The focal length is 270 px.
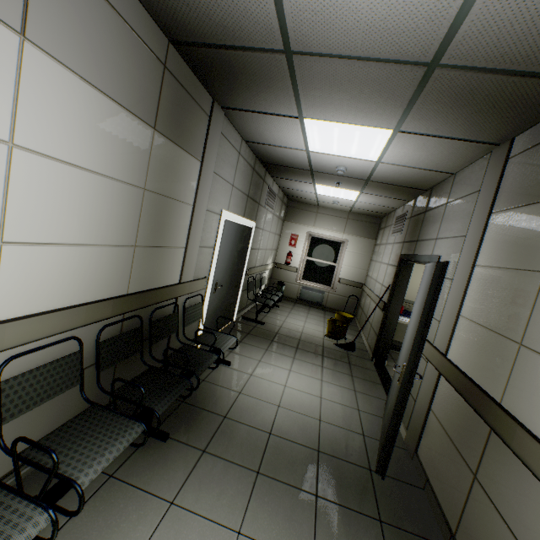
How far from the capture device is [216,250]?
4059 millimetres

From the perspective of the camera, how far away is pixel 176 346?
11.6 ft

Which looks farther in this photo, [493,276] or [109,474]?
[493,276]

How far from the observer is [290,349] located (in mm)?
5047

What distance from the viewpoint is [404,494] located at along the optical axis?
93.7 inches

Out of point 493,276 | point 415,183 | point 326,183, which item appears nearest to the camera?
point 493,276

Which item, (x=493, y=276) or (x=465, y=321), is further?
(x=465, y=321)

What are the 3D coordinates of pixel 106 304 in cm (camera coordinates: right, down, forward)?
(-130, 27, 214)

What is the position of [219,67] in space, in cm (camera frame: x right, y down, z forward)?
(-44, -177, 236)

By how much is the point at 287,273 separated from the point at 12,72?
26.8ft

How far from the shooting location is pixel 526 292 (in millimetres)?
1873

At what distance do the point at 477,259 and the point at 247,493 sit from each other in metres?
2.86

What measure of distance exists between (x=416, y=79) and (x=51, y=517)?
338 centimetres

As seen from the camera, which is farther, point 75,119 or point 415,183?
point 415,183

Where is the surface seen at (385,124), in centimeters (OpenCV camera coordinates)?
(115, -146, 270)

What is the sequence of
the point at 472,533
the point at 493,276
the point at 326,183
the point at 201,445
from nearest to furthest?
the point at 472,533, the point at 493,276, the point at 201,445, the point at 326,183

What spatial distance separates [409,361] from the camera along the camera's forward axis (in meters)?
2.38

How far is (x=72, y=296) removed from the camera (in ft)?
6.19

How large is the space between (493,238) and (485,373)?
1174 millimetres

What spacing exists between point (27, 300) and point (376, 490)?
304cm

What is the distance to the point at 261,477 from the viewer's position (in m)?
2.23

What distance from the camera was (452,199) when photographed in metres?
3.48

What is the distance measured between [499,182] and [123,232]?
3.37 m
